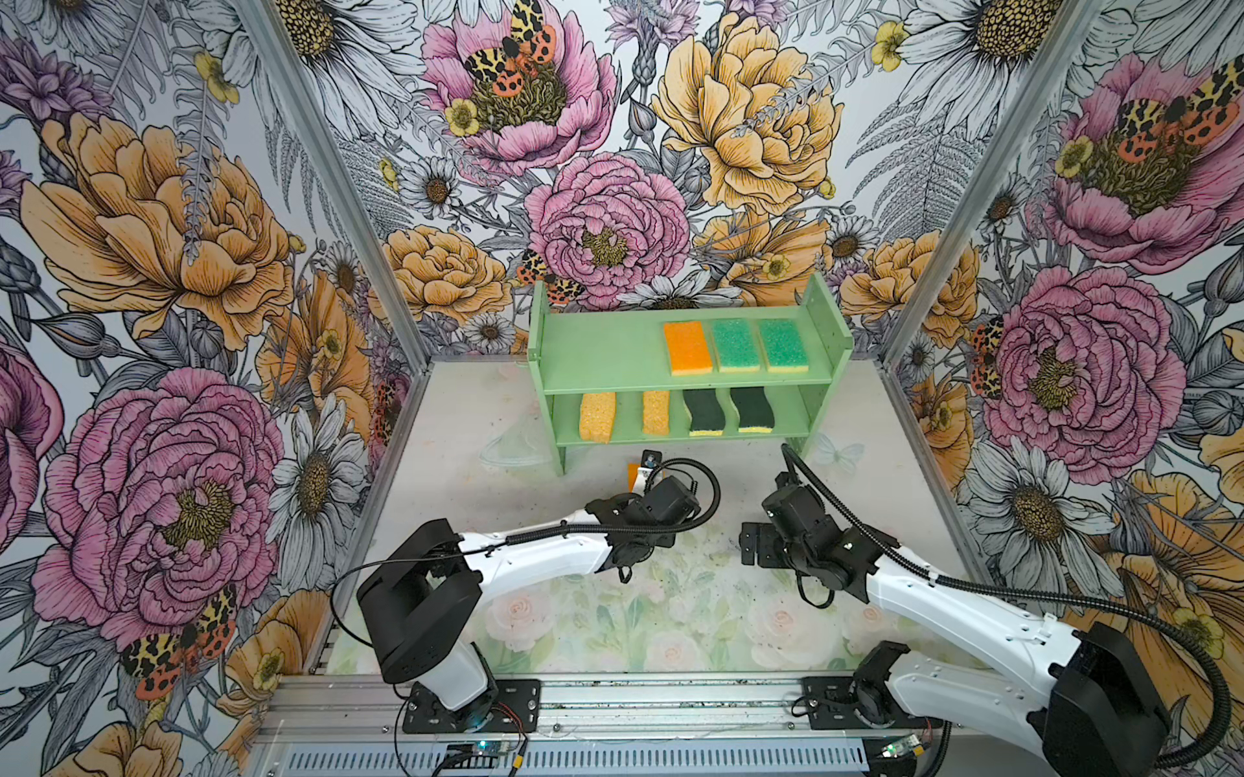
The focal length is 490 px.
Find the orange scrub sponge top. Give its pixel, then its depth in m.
(689, 354), 0.842 m
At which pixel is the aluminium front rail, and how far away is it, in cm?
(606, 705), 76.5 cm
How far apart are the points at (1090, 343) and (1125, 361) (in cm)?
6.1
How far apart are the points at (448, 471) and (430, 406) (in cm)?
19.8
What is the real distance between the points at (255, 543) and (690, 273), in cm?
92.8
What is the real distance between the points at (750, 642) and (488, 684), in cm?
41.9
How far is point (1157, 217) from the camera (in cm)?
64.3
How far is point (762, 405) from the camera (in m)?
0.96
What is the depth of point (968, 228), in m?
0.98
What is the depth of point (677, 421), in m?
0.96
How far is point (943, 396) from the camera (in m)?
1.09
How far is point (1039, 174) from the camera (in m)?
0.83
